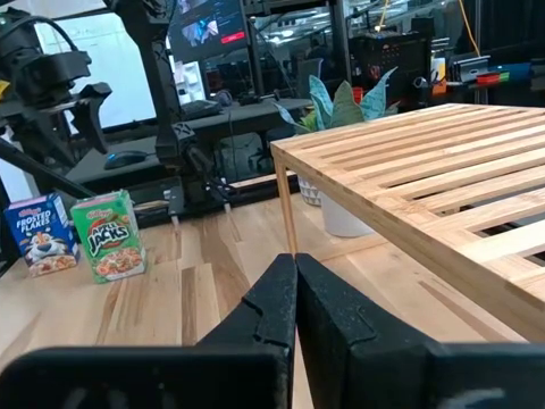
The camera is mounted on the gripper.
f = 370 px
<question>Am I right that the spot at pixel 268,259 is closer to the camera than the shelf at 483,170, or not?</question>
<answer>Nope.</answer>
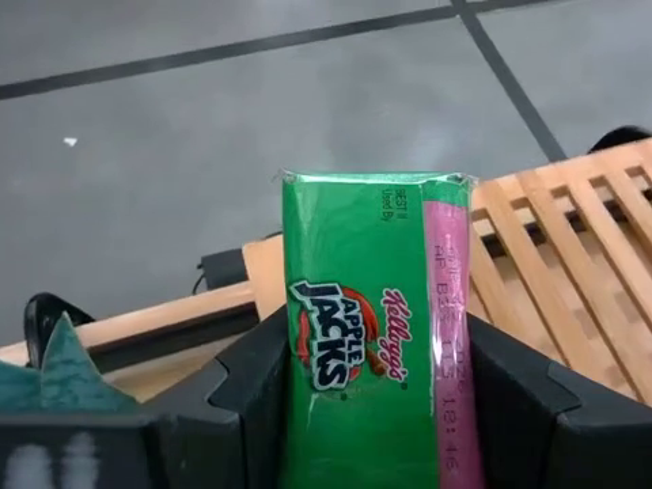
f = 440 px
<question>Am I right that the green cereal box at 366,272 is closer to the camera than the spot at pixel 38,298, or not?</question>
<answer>Yep.</answer>
